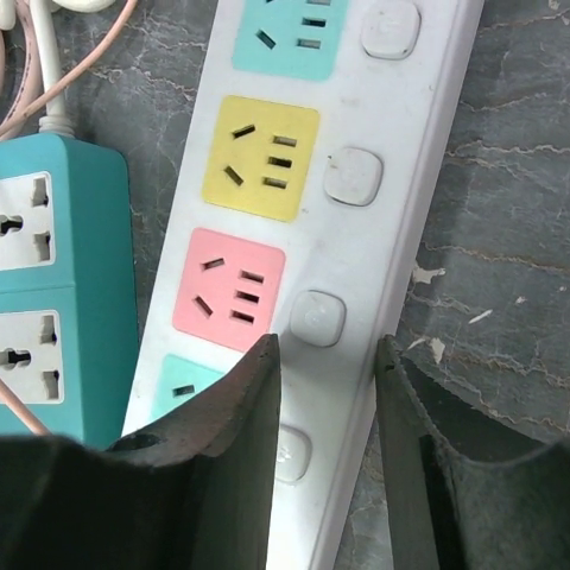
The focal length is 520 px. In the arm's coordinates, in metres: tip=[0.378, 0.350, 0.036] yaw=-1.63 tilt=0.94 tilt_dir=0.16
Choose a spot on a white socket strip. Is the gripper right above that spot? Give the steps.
White socket strip: at (384, 101)
Going straight down, the gripper lands at: (329, 344)
Gap right in the picture ≈ 0.017 m
Gap up in the picture ≈ 0.068 m
Picture right, in the arm's axes = (cos(yaw), sin(yaw)) = (cos(-1.63), sin(-1.63)) = (-0.059, -0.998)
Picture up, in the arm's axes = (-sin(yaw), cos(yaw)) = (0.998, -0.059)
Move = gap right × picture right + gap up × picture up = 0.017 × (-0.059, -0.998) + 0.068 × (0.998, -0.059) = (0.067, -0.021) m
Goal = tip + move = (0.378, 0.350) + (0.067, -0.021) = (0.445, 0.329) m
Length of the move = √(0.067² + (-0.021)²) = 0.070 m
Lined up (within 0.02 m)? 0.070 ≥ 0.02, so no
